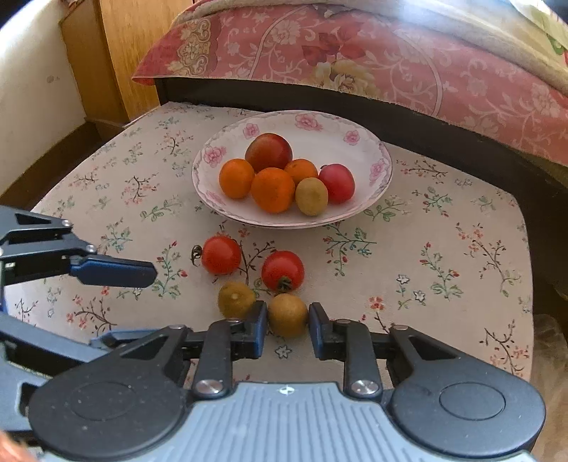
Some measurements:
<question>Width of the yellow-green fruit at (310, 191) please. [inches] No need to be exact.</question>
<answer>~1 inch</answer>
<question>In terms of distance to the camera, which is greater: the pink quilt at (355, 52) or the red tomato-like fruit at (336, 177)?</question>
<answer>The pink quilt</answer>
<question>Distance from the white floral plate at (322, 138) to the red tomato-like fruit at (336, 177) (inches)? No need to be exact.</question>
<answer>~4 inches</answer>
